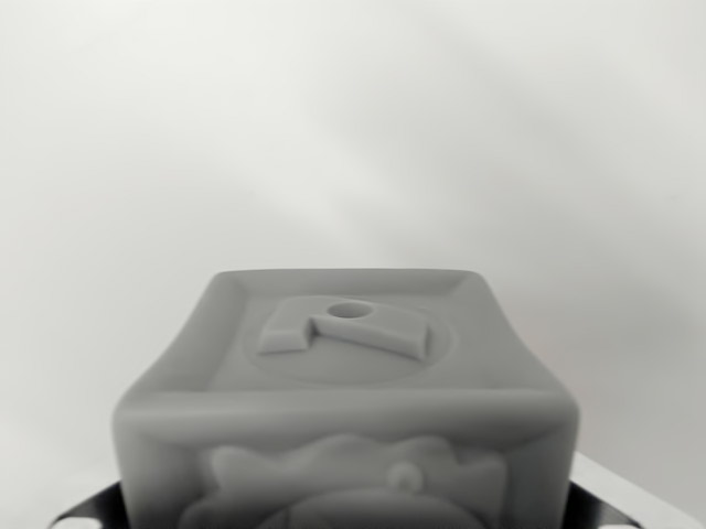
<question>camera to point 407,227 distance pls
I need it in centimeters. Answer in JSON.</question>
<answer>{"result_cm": 23.1}</answer>
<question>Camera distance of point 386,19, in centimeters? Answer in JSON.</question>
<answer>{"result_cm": 20.9}</answer>
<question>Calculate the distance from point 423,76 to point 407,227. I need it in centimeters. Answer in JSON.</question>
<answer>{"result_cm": 5.9}</answer>
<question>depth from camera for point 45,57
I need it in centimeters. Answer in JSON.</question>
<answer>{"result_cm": 21.2}</answer>
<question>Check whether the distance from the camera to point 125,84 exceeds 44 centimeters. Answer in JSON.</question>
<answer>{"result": false}</answer>
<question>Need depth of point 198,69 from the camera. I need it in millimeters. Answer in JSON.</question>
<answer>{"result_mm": 213}</answer>
